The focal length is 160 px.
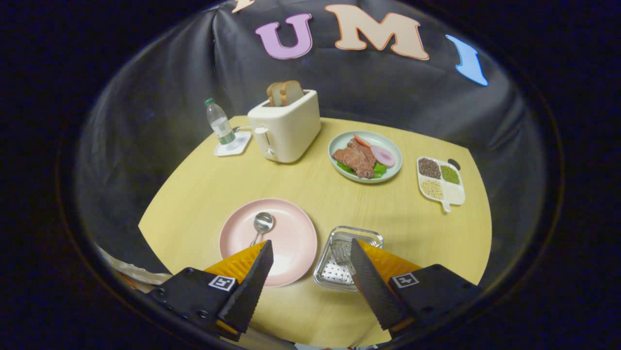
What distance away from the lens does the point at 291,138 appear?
0.372 metres

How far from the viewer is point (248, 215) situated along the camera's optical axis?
1.087ft

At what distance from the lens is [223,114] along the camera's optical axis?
1.376 ft

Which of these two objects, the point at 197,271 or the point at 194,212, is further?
the point at 194,212

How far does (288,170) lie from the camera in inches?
16.78

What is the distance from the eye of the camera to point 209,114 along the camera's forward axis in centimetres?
38.8

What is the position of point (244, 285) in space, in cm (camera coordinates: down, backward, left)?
(7.0, -6.6, 4.0)

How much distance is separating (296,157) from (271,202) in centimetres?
15.9

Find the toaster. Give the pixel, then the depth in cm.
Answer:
(286, 128), 34.3 cm

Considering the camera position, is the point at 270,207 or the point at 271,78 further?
the point at 271,78

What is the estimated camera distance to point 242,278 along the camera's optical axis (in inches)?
2.92

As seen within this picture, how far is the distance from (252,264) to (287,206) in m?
0.238

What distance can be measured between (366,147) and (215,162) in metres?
0.509

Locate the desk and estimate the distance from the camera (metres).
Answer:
[301, 189], 0.384 metres

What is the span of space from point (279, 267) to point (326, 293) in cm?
11.1

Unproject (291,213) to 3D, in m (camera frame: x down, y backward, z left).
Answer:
(0.078, -0.331, 0.048)

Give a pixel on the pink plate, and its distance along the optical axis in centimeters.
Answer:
[290,238], 30.0 centimeters

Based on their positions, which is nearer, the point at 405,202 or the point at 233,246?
the point at 233,246

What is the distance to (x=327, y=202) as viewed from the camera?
1.164ft

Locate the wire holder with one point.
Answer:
[347, 257]

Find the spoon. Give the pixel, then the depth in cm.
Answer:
(261, 225), 31.4 cm

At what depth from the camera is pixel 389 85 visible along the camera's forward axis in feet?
1.458
